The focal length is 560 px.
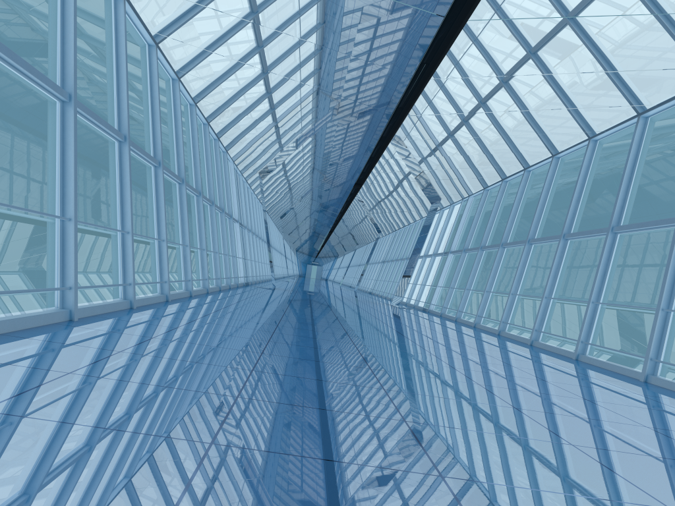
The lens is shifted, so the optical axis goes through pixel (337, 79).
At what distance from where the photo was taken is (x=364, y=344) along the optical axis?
7021 millimetres

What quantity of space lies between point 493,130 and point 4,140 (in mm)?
31208

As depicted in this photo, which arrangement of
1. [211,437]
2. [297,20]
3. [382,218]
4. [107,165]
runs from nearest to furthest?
[211,437] → [297,20] → [107,165] → [382,218]

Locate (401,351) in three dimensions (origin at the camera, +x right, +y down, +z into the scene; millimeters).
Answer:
(793, 3360, 6882)

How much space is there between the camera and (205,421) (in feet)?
8.98

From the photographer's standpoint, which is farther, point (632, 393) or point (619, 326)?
point (619, 326)

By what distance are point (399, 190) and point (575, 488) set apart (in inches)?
662

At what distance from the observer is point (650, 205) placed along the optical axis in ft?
114

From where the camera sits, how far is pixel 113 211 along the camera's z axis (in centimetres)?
2447

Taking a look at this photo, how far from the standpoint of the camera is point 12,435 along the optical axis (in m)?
2.18

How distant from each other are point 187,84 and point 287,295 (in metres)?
8.48

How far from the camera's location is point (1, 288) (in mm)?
27729

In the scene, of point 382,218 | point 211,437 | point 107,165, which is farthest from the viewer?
point 382,218

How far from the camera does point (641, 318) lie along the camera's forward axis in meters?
30.9

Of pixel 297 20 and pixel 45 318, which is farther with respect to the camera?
pixel 297 20

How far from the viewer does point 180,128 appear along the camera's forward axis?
12.2 meters

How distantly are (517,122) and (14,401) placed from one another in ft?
31.5

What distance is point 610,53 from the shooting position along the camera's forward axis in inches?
290

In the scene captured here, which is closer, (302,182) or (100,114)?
(302,182)

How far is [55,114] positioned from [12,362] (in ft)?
105

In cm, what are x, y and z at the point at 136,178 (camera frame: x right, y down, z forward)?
(-908, 450, 2518)

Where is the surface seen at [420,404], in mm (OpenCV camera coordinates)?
(576, 2263, 3883)

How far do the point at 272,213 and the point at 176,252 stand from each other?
58.0 ft
